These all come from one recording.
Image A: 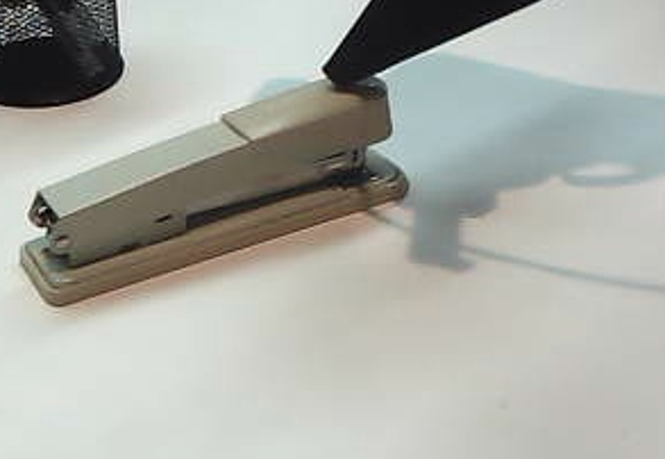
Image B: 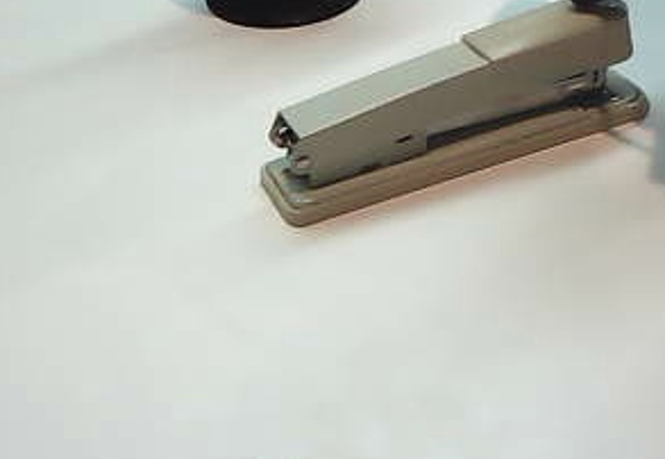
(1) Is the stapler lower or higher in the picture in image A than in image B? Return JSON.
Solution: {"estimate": "lower"}
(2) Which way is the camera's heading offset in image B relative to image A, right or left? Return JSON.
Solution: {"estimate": "left"}
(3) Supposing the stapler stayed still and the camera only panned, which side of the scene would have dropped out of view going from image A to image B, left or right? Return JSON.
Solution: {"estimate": "right"}
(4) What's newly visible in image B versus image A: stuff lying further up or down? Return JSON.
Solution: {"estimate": "down"}
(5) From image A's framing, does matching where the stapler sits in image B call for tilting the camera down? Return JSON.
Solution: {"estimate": "yes"}
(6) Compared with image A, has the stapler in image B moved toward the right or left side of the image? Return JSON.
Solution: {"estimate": "right"}
